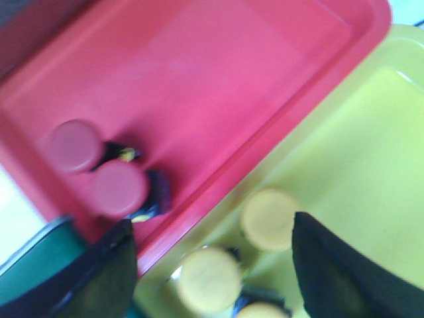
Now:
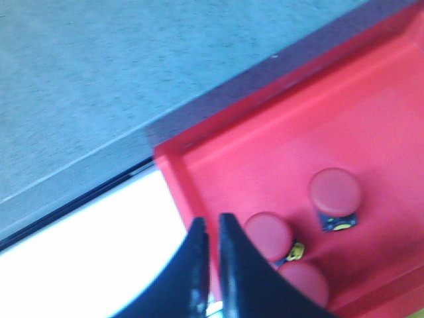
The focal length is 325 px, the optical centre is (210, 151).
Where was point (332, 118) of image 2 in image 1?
[148, 16]
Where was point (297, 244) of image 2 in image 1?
[125, 150]
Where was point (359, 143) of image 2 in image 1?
[177, 36]
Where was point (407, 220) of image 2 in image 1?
[230, 100]
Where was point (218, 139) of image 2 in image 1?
[30, 65]
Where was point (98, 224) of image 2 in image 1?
out of view
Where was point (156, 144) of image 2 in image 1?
out of view
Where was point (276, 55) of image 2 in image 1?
out of view
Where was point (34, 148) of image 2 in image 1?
out of view
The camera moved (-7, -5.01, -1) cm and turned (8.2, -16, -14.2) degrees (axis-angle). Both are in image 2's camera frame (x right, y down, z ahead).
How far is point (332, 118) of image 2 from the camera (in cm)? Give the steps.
In image 1: (148, 16)
Lens distortion: small
With the camera's turn undone = (148, 16) rotated by (-8.2, 16, 14.2) degrees = (267, 68)
Shift in x = 267 - 332 = -65 px
Pixels from centre = 267 - 210 = 57 px
Depth = (focal length × move right - pixels from centre × move ahead) / shift = (325 × (-7) - 57 × (-1)) / (-65) = (-2275 - (-57)) / (-65) = -2218 / (-65) = 34.1 cm
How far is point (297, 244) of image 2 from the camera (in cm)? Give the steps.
In image 1: (125, 150)
Lens distortion: small
With the camera's turn undone = (125, 150) rotated by (-8.2, 16, 14.2) degrees = (214, 187)
Shift in x = 214 - 297 = -83 px
Pixels from centre = 214 - 210 = 4 px
Depth = (focal length × move right - pixels from centre × move ahead) / shift = (325 × (-7) - 4 × (-1)) / (-83) = (-2275 - (-4)) / (-83) = -2271 / (-83) = 27.4 cm
